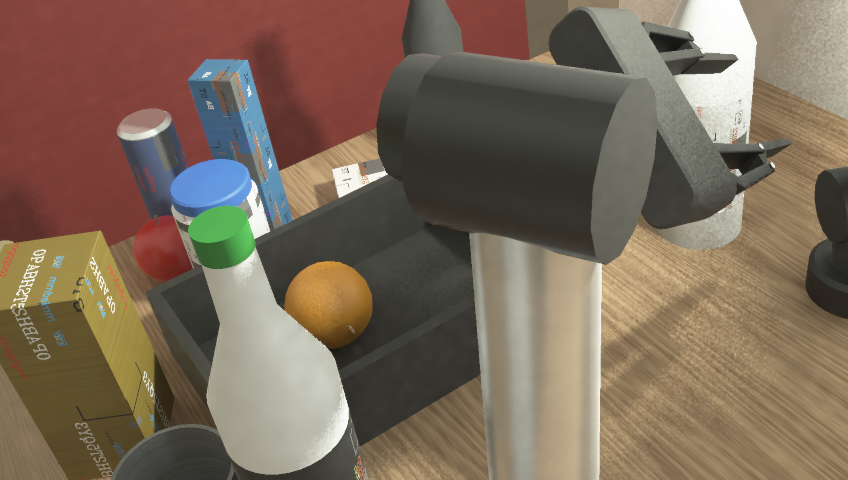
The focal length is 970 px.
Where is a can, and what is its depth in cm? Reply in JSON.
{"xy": [153, 156], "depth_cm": 91.8}
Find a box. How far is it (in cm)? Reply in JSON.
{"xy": [79, 352], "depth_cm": 67.5}
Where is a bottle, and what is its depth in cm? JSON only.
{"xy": [269, 369], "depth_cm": 51.7}
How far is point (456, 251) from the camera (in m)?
0.912
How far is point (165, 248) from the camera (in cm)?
90.3
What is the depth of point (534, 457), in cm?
41.5
